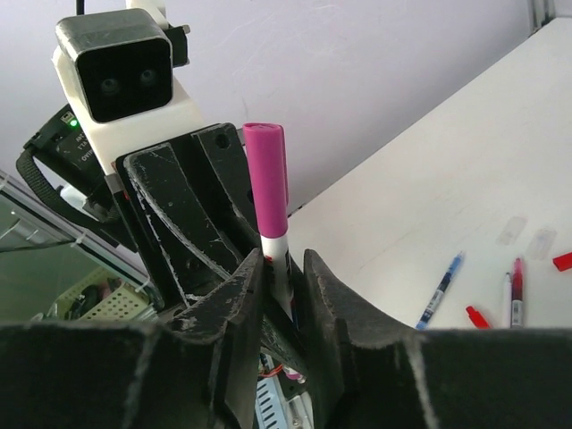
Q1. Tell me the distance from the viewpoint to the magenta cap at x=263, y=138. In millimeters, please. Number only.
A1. 102

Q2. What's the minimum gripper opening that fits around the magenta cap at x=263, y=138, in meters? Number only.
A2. 0.011

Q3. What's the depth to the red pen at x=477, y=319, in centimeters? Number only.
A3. 39.9

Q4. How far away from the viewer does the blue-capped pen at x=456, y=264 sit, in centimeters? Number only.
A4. 46.1

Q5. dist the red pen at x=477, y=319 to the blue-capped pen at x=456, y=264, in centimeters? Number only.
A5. 8.4

